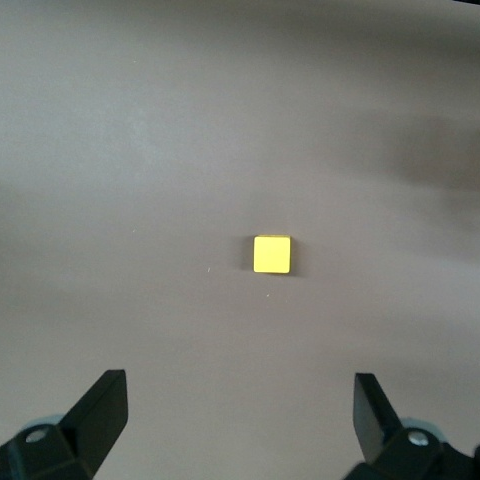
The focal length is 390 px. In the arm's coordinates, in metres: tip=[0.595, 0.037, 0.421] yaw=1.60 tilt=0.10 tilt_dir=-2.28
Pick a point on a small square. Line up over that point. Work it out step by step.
Small square: pixel (272, 249)
Where the gripper would land: (279, 271)
Gap right in the image ≈ -0.010 m
Gap up in the image ≈ 0.030 m
Image right, in the arm's axes = (cos(yaw), sin(yaw)) = (cos(1.60), sin(1.60)) = (-0.029, 1.000)
Image up, in the arm's axes = (-sin(yaw), cos(yaw)) = (-1.000, -0.029)
Move = gap right * image right + gap up * image up = -0.010 * (-0.029, 1.000) + 0.030 * (-1.000, -0.029) = (-0.030, -0.011) m
Target = tip + move = (0.595, 0.037) + (-0.030, -0.011) = (0.565, 0.026) m
Length of the move = sqrt((-0.030)^2 + (-0.011)^2) = 0.032 m
Lined up before the move (within 0.02 m)? 0.032 >= 0.02, so no
